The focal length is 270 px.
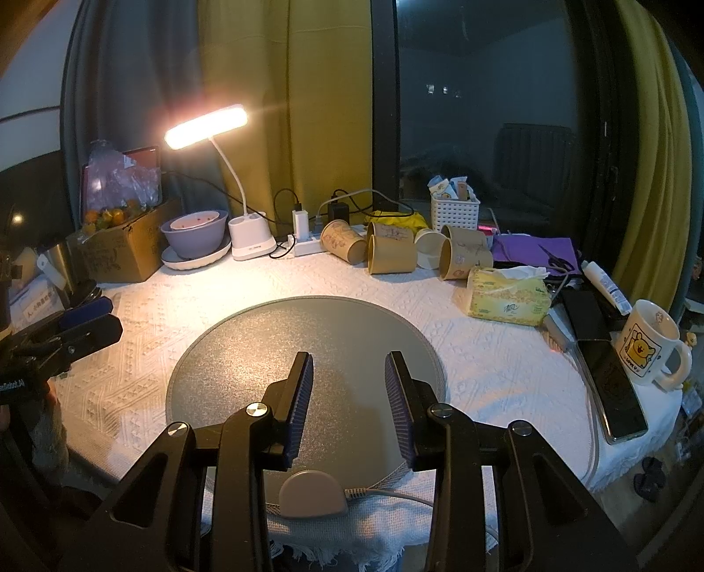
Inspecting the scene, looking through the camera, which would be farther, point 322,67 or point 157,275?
point 157,275

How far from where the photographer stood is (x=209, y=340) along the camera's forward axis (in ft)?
1.08

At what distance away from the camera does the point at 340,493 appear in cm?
15.9

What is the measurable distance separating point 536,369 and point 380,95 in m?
0.61

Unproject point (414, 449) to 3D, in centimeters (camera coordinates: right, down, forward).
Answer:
(1.9, 4.6, 6.7)

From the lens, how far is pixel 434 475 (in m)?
0.18

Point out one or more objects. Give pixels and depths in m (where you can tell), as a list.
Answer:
- lit desk lamp [247,238]: 0.577 m
- cardboard box [128,251]: 0.422 m
- phone [616,392]
- power strip [306,246]: 0.561 m
- tissue pack [506,299]: 0.322 m
- white cartoon mug [651,348]

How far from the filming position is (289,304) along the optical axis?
1.322 ft

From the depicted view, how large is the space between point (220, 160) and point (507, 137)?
2.571 feet

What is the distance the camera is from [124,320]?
35.2 centimetres

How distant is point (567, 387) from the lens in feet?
0.74

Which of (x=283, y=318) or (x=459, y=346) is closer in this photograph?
(x=459, y=346)

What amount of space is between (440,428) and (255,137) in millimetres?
586

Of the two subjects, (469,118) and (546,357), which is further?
(469,118)

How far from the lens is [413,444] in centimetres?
6.9

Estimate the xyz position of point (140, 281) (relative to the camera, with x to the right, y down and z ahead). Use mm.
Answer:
(-450, -17, 464)

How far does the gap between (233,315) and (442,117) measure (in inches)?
25.88

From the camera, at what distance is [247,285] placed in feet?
1.51
